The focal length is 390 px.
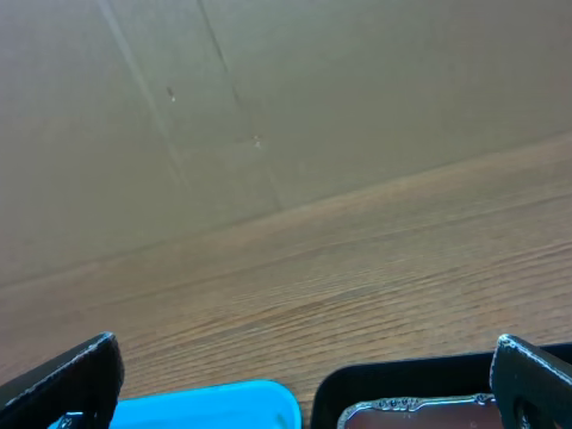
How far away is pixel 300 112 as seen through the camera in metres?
0.594

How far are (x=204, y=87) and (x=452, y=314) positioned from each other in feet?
1.563

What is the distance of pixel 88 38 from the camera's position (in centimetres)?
59.7

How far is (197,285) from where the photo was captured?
543 mm

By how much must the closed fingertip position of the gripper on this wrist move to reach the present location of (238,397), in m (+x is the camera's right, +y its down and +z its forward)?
(-0.043, 0.117, 0.226)

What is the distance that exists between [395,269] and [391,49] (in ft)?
1.049

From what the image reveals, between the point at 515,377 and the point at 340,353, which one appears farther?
the point at 340,353

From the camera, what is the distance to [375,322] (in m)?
0.355

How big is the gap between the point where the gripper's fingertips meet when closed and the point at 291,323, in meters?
0.313

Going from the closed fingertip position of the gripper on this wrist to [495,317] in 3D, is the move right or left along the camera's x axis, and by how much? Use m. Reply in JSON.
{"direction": "right", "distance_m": 0.168}

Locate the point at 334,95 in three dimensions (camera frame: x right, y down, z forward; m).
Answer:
(0.073, -0.178, 0.576)

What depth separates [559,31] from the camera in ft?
1.617

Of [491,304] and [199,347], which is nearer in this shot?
[491,304]

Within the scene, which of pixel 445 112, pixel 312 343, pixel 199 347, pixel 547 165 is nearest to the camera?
pixel 312 343

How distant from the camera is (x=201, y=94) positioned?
60.6 centimetres

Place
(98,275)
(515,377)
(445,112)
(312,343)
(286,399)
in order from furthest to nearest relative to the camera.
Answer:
(98,275), (445,112), (312,343), (286,399), (515,377)

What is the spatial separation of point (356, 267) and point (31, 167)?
62.0cm

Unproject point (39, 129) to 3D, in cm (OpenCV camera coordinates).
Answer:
(-42.0, -14.6, 67.6)

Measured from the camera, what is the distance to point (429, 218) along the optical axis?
0.476 m

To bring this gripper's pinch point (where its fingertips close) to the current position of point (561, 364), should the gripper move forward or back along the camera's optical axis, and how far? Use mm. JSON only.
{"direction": "back", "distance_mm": 23}

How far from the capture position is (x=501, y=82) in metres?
0.531

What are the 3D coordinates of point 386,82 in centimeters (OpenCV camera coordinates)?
(14.8, -19.3, 55.6)

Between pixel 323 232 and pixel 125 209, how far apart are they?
1.275ft

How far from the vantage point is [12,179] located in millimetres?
729

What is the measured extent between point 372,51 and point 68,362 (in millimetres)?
557

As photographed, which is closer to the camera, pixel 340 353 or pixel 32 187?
pixel 340 353

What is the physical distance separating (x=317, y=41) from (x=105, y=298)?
0.502 metres
